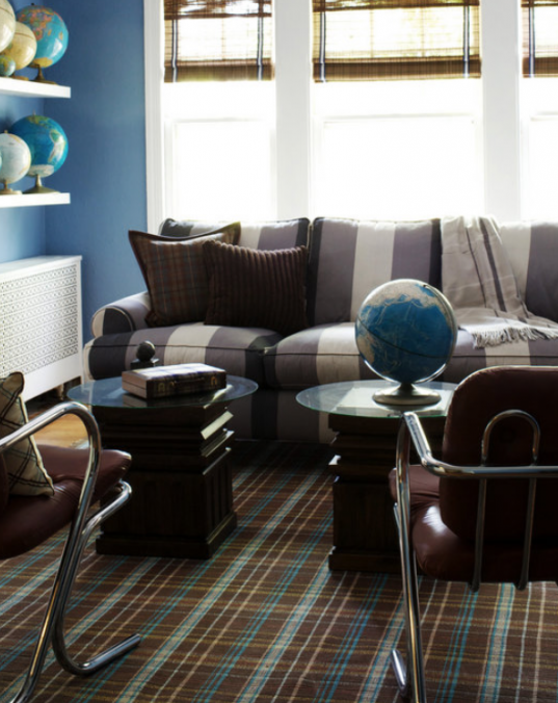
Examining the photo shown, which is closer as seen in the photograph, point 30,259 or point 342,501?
point 342,501

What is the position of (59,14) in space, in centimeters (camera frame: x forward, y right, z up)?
(580, -128, 197)

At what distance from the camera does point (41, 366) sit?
528 centimetres

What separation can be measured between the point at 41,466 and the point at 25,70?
382 centimetres

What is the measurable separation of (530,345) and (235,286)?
1.31m

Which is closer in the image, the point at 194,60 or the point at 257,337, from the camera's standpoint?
the point at 257,337

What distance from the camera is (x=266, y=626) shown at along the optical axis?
8.78 ft

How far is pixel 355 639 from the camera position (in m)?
2.59

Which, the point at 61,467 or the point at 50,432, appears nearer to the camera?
the point at 61,467

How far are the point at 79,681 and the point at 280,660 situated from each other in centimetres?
48

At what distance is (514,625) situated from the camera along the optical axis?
105 inches

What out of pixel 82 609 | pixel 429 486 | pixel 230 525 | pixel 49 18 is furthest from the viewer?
pixel 49 18

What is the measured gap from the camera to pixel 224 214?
575 cm

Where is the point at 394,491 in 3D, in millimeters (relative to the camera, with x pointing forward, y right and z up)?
(2361, 273, -329)

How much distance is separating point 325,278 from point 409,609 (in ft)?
8.70

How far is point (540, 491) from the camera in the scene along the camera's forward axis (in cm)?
189

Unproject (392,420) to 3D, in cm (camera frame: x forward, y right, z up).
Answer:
(300, 34, -21)

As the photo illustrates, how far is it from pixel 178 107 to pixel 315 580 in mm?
3526

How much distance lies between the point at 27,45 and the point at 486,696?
402 cm

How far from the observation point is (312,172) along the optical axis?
561cm

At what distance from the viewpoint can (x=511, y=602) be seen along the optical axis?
2.81m

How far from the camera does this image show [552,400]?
1813mm

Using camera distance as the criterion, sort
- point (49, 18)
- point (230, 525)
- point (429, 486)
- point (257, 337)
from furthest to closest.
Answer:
point (49, 18)
point (257, 337)
point (230, 525)
point (429, 486)
